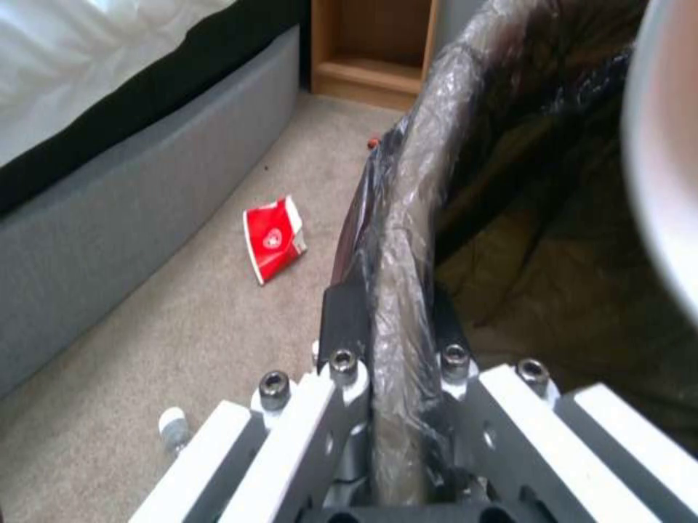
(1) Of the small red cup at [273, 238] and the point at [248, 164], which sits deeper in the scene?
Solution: the point at [248, 164]
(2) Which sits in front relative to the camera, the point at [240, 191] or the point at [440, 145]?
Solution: the point at [440, 145]
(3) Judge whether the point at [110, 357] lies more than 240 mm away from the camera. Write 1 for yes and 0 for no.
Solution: 1
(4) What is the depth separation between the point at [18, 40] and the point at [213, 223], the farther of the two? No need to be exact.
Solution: 384 mm
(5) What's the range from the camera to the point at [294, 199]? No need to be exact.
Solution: 787 mm
